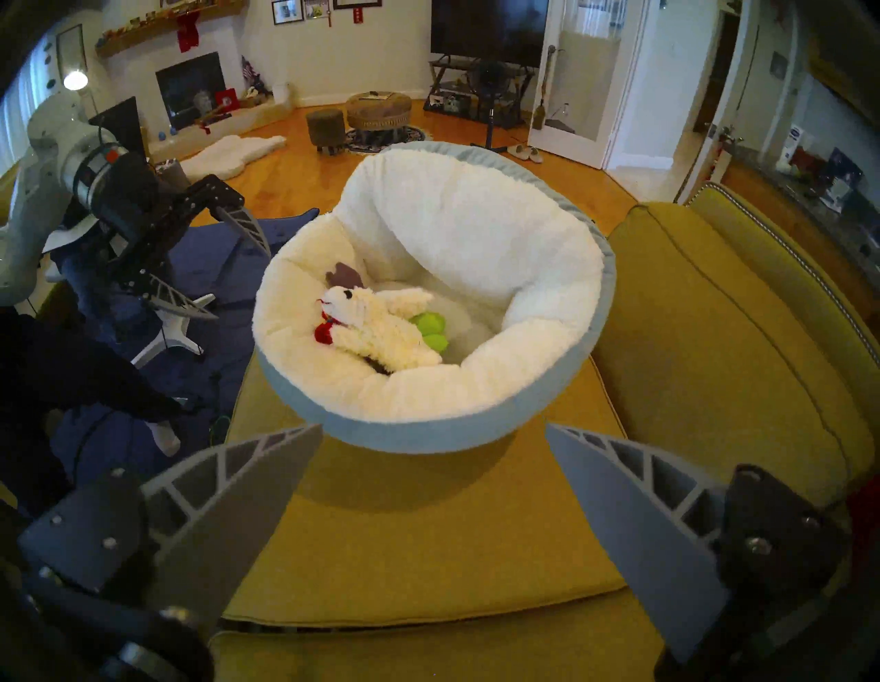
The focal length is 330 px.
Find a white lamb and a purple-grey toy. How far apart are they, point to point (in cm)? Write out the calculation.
White lamb: at (381, 328), depth ≈ 39.9 cm
Purple-grey toy: at (344, 275), depth ≈ 54.7 cm
Offset across the image ≈ 12.5 cm
Depth offset = 54.7 - 39.9 = 14.8 cm
Distance = √(offset across the image² + depth offset²) = √(12.5² + 14.8²) = 19.4 cm
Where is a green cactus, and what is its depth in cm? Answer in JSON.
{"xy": [431, 328], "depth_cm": 48.8}
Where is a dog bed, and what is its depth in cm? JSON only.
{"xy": [547, 399], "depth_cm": 35.9}
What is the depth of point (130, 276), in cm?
26.4
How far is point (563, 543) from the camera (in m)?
0.415
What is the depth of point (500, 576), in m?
0.399
